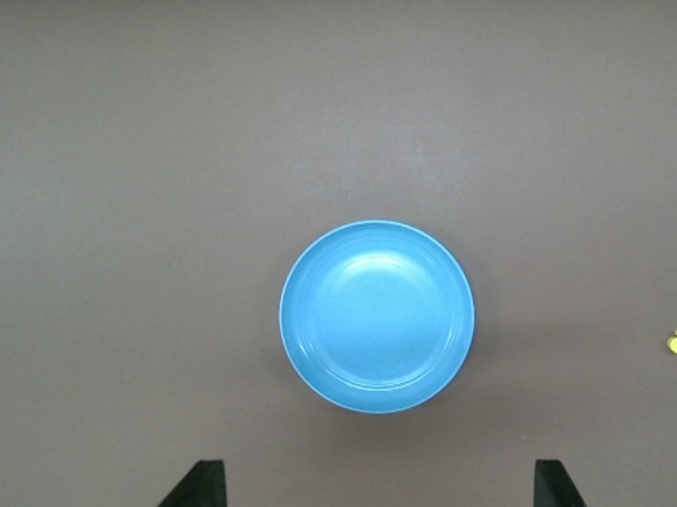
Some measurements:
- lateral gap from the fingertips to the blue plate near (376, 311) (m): left 0.031
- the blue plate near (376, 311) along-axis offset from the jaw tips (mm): 385
